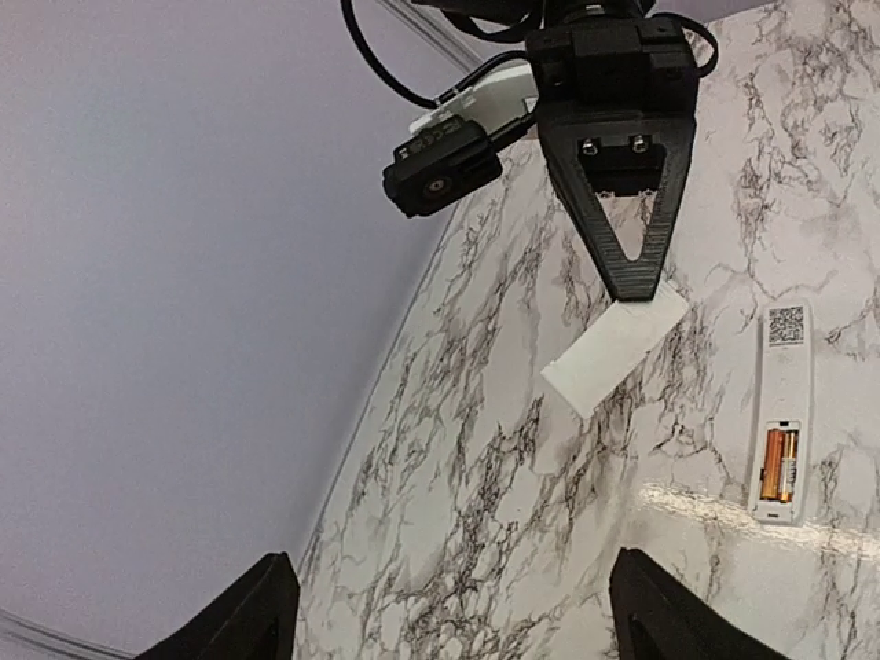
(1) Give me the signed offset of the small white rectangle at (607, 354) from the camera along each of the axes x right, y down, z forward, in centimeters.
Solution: (6.0, 0.5, 16.9)
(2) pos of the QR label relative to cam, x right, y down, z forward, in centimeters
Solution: (22.8, -1.2, 25.6)
